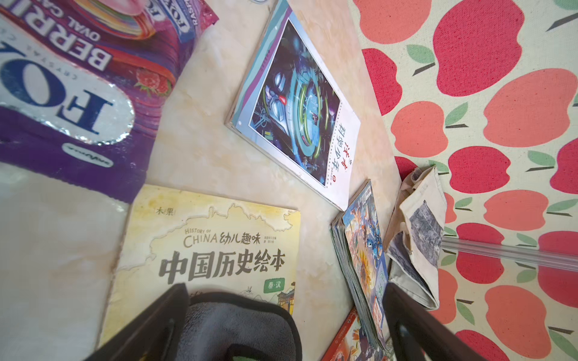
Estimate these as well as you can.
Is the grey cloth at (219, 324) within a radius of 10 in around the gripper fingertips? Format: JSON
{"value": true}

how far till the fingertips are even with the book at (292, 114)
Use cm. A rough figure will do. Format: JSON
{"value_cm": 21}

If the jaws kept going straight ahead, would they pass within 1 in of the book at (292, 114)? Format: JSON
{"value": false}

